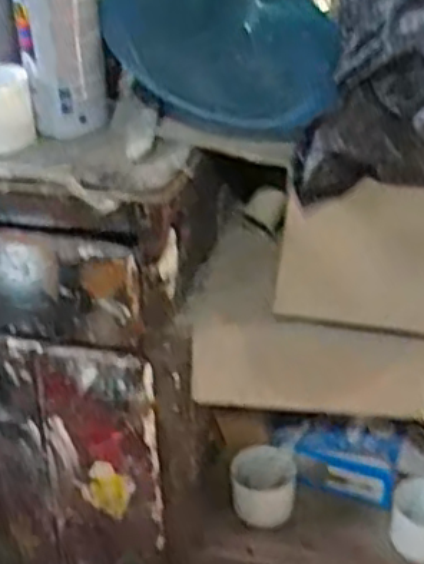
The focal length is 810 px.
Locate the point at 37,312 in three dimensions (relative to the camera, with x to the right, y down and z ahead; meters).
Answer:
(-0.145, 0.026, 0.672)

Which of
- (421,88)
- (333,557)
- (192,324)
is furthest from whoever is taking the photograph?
(333,557)

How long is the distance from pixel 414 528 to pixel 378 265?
0.32m

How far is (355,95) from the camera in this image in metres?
0.63

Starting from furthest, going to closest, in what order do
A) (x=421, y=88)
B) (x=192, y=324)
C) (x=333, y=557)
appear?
(x=333, y=557), (x=192, y=324), (x=421, y=88)

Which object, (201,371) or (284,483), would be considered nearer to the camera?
(201,371)

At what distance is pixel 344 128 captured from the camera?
0.62 metres

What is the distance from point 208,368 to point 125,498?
0.21 m

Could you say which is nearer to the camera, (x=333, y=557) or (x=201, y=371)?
(x=201, y=371)

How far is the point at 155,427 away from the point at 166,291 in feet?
0.47

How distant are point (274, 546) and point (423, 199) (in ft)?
1.28

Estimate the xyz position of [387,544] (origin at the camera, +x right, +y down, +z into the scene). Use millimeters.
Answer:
(177, 264, 800)

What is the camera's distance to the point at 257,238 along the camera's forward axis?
77.2 cm

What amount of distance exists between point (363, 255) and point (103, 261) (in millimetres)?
195

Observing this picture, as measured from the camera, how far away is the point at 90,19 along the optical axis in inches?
26.50

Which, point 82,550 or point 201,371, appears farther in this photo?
point 82,550

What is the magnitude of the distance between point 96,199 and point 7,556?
1.591ft

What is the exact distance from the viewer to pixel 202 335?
0.66m

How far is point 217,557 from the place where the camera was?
2.653 ft

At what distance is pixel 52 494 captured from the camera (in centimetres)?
79.9

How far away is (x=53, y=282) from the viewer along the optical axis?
0.65 meters

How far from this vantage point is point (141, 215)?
0.62 metres

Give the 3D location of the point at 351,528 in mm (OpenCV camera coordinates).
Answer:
(143, 252, 812)
